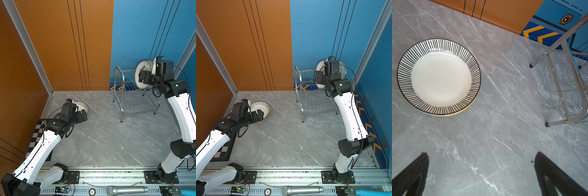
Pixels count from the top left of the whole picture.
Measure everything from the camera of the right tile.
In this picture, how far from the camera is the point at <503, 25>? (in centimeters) 50.2cm
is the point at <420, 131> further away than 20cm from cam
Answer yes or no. yes
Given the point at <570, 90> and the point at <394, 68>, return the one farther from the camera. the point at <570, 90>
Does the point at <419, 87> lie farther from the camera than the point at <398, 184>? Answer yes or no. yes
